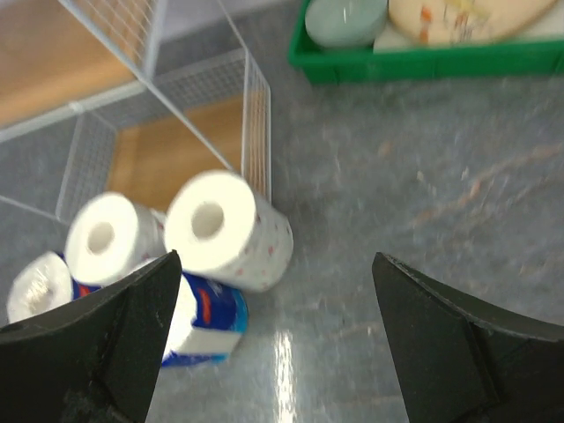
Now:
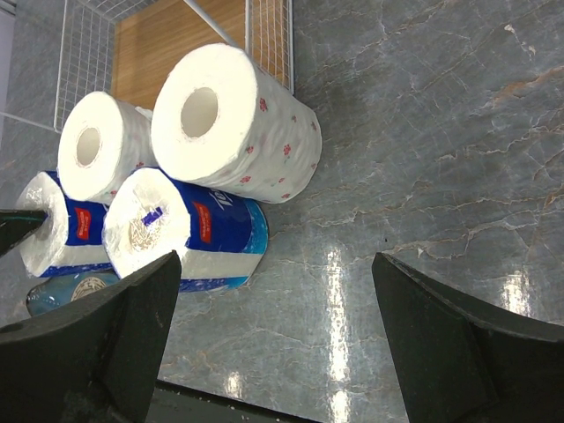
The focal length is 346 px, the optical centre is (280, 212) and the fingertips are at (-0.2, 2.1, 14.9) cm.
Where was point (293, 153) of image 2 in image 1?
[274, 252]
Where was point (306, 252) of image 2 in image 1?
[279, 331]
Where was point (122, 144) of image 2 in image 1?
[135, 239]
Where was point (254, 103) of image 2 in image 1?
[252, 218]
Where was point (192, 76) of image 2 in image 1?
[202, 192]
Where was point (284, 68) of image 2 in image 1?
[265, 184]
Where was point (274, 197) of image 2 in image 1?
[255, 286]
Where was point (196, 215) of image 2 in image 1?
[200, 300]
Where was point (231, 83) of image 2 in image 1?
[235, 202]
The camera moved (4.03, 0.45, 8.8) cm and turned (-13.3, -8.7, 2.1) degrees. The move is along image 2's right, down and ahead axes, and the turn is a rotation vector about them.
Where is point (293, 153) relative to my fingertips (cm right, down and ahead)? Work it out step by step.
In image 1: (274, 252)
Lens distortion: small
With the camera's turn undone = (274, 252) rotated by (13.3, 8.7, -2.1) degrees = (327, 170)
Parallax in x = 327 - 293 = 34 px
Pixels from centre = 327 - 280 = 47 px
Depth = (focal length * move right - pixels from centre * move ahead) / parallax = (346 * 4.03 - 47 * 8.8) / 34 = (1394.38 - 413.6) / 34 = 980.78 / 34 = 28.8 cm
Right of the camera = (x - centre x) * depth / focal length = (293 - 280) * 28.8 / 346 = 1.1 cm
Down from the camera = (y - centre y) * depth / focal length = (153 - 212) * 28.8 / 346 = -4.9 cm
From the fingertips = (right, down, depth) - fingertips = (1.1, -4.9, 28.8) - (-0.2, 2.1, 14.9) = (1.3, -7.0, 13.9) cm
Would closing now pinch that exact spot? no
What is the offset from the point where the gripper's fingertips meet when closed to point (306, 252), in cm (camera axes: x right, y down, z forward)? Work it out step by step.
In image 1: (279, 331)
Lens distortion: small
With the camera's turn undone = (279, 331) rotated by (13.3, 8.7, -2.1) degrees = (334, 246)
Parallax in x = 334 - 306 = 28 px
Pixels from centre = 334 - 280 = 54 px
Depth = (focal length * move right - pixels from centre * move ahead) / parallax = (346 * 4.03 - 54 * 8.8) / 28 = (1394.38 - 475.2) / 28 = 919.18 / 28 = 32.8 cm
Right of the camera = (x - centre x) * depth / focal length = (306 - 280) * 32.8 / 346 = 2.5 cm
Down from the camera = (y - centre y) * depth / focal length = (252 - 212) * 32.8 / 346 = 3.8 cm
From the fingertips = (right, down, depth) - fingertips = (2.5, 3.8, 32.8) - (-0.2, 2.1, 14.9) = (2.7, 1.7, 17.9) cm
Would closing now pinch that exact spot? no
